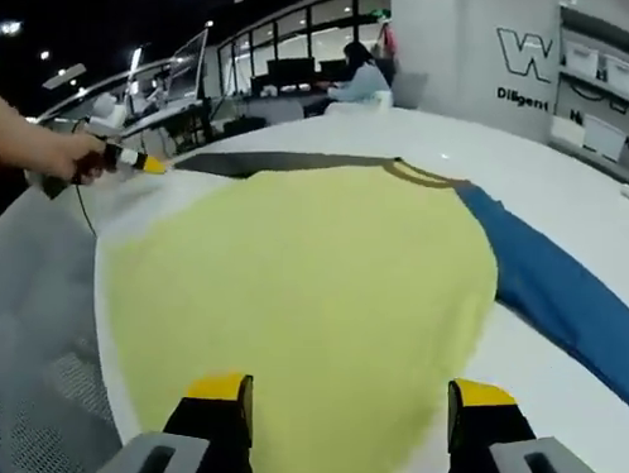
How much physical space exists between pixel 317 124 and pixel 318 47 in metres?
4.15

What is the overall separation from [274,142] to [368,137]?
21.3 centimetres

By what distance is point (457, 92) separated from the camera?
203.0 centimetres

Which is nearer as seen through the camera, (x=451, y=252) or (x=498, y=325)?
(x=498, y=325)

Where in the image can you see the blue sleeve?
(589,315)

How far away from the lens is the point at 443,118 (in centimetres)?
89.2

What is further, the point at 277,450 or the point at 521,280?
the point at 521,280

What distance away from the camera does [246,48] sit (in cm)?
505.2

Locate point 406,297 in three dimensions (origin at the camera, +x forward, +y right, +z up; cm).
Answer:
(17.6, 6.4, -4.3)

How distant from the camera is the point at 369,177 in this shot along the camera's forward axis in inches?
13.96

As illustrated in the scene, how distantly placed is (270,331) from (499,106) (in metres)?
2.74

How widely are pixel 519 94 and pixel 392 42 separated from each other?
1328 millimetres

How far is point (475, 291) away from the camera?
0.550 ft

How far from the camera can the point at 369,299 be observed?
17.9 centimetres

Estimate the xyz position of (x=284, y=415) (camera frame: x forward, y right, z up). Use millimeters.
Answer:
(116, -18, -92)

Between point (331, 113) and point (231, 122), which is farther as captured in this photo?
point (231, 122)

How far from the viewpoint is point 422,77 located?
186.7cm

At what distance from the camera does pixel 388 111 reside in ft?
3.15
